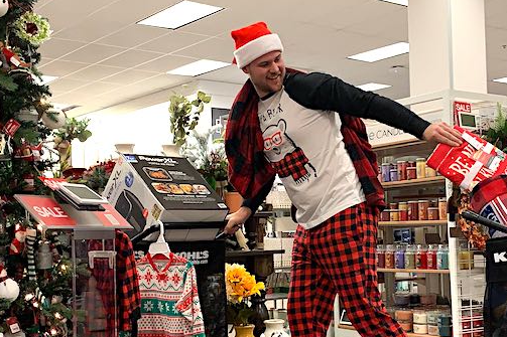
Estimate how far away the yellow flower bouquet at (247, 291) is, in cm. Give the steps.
Edges: (240, 264), (246, 325)
Real size ≈ 34.7 cm
Size in the image = √((246 - 240)² + (325 - 264)²) = 61 px
Focal length ≈ 730 px
Distance = focal length · real size / size in the image = 730 · 34.7 / 61 = 415.3 cm
